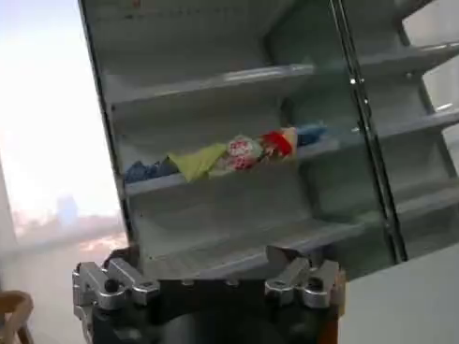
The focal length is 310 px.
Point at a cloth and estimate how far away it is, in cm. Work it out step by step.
Pixel: (194, 164)
Edges: (197, 151), (202, 176)
Span in pixels = √((202 - 197)² + (176 - 151)²) = 25 px
True span ≈ 9.6 cm
Depth = focal length · true span / span in pixels = 310 · 9.6 / 25 = 119.0 cm
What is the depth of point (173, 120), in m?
1.52
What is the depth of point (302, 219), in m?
1.58
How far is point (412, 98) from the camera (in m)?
1.73
